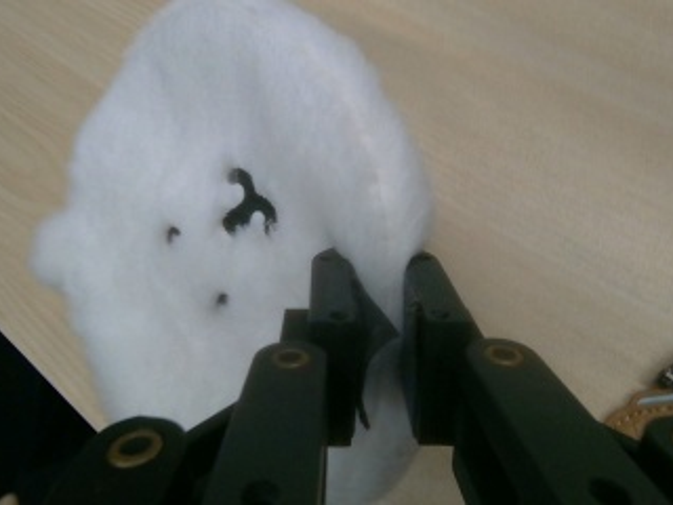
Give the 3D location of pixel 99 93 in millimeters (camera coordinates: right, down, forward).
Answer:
(-101, -68, 193)

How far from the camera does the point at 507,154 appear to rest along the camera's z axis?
147mm

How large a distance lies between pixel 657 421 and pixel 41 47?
0.256 meters

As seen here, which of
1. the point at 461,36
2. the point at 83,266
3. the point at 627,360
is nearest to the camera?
the point at 627,360

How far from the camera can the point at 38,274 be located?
0.605 feet

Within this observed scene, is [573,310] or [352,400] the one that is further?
[573,310]

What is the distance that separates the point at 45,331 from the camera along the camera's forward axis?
183 mm

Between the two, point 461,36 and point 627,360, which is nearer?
point 627,360

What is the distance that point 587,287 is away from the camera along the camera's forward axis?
0.135m

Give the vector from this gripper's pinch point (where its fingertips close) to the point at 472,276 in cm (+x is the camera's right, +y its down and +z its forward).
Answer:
(3.6, 0.1, 3.2)

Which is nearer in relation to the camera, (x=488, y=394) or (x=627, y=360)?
(x=488, y=394)

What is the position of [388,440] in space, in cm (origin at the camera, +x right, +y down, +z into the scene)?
(1.1, 3.9, 9.4)

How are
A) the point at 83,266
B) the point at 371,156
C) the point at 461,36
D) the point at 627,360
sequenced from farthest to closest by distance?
the point at 83,266, the point at 461,36, the point at 627,360, the point at 371,156

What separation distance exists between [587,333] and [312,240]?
8.5 cm

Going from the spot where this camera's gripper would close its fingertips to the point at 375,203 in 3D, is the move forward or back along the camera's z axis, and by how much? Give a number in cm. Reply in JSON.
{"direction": "back", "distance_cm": 2.0}

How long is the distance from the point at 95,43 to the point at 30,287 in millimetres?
109

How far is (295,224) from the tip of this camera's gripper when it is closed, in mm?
28

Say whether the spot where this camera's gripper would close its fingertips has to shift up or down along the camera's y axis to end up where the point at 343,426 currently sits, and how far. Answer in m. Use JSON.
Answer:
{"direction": "down", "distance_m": 0.024}

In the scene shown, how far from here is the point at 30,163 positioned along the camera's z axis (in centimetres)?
19.7

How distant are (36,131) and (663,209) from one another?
240mm

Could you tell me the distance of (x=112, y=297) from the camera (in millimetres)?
176

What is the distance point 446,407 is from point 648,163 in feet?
0.353

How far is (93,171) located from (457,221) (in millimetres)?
142

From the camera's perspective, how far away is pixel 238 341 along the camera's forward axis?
0.519ft

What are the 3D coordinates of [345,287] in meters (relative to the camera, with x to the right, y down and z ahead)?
(0.002, 0.007, 0.087)

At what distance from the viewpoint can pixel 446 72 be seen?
6.12 inches

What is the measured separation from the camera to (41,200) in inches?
7.59
